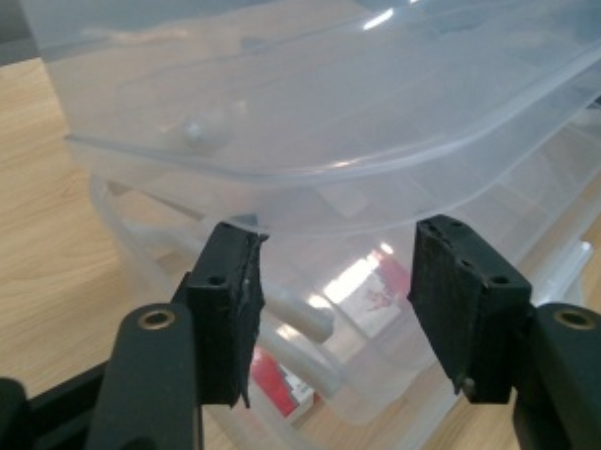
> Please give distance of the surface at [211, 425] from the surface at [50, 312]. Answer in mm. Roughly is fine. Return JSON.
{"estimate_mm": 120}
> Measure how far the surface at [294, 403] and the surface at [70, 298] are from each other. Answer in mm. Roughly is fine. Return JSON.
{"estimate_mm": 153}
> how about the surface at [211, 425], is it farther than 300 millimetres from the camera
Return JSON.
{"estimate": false}
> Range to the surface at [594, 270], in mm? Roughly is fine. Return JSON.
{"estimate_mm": 366}
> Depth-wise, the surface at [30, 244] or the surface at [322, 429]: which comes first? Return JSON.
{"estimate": "surface at [322, 429]"}
